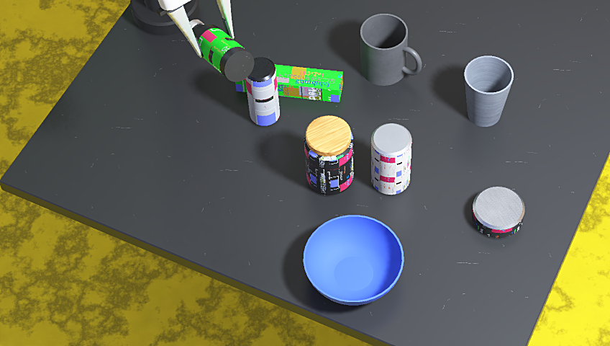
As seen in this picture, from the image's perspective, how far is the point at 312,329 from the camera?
9.115ft

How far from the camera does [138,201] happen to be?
213.0 centimetres

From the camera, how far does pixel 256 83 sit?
82.77 inches

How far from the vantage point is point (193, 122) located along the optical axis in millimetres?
2219

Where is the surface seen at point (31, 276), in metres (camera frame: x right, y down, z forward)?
(-0.631, 0.238, 2.884)

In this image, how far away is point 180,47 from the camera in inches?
91.19

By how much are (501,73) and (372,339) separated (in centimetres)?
52.0

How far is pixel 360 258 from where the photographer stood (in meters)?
2.045

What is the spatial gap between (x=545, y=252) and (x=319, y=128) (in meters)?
0.421

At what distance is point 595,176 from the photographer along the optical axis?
2.119 m

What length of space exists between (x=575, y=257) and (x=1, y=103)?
4.816 feet

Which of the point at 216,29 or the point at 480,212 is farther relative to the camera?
the point at 480,212

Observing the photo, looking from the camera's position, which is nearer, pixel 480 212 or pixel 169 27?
pixel 480 212

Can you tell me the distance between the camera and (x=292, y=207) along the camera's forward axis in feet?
6.924

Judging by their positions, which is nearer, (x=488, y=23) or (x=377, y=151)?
(x=377, y=151)

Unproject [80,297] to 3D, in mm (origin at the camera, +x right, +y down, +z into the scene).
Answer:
(-512, 283, 2848)

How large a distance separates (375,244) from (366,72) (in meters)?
0.356
